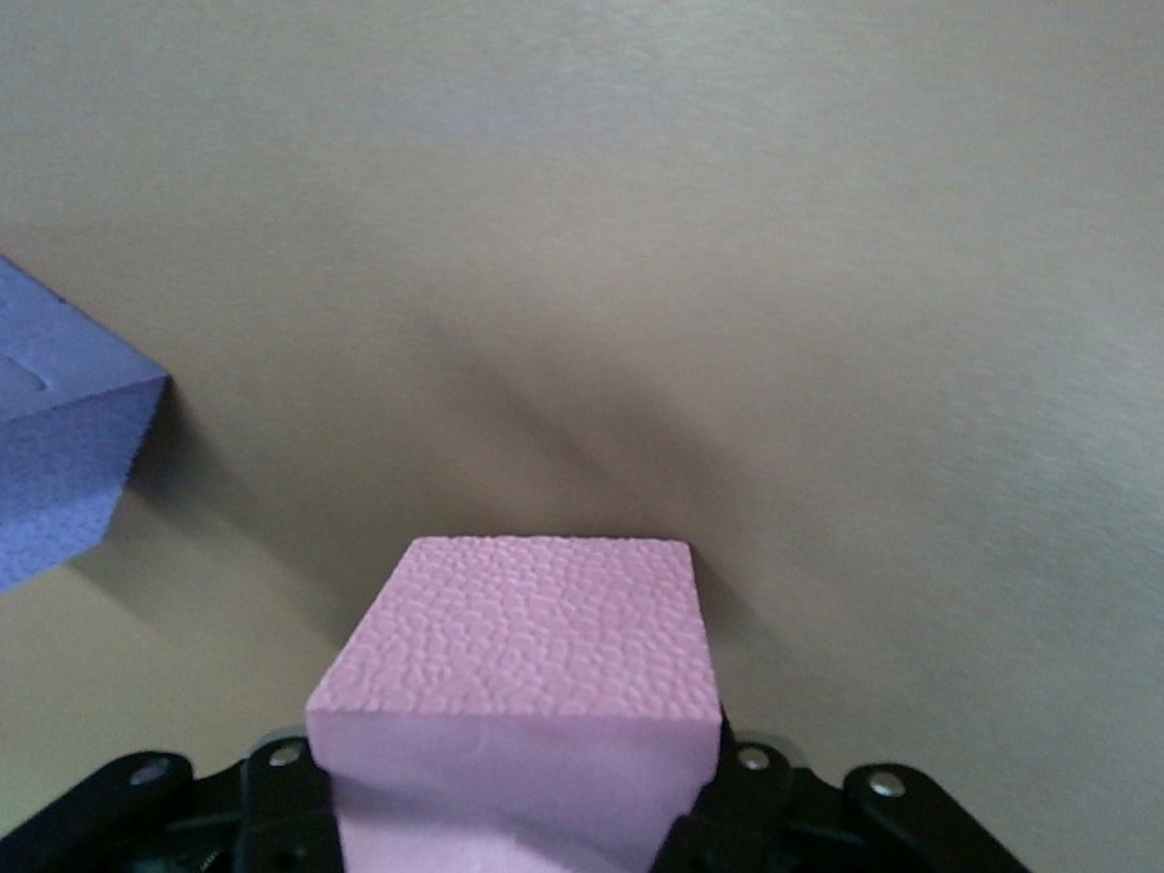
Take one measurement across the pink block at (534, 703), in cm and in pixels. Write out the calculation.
True span ≈ 5.9 cm
Edges: (307, 706), (717, 701)
Span in the image = sqrt((717 - 307)^2 + (706 - 701)^2) = 410 px
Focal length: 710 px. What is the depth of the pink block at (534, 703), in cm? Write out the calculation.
Distance = focal length * true span / span in the image = 710 * 5.9 / 410 = 10.2 cm
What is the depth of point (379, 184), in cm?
14.0
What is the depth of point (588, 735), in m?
0.099
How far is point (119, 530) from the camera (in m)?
0.182
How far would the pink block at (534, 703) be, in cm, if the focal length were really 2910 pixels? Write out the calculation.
Distance = focal length * true span / span in the image = 2910 * 5.9 / 410 = 41.9 cm
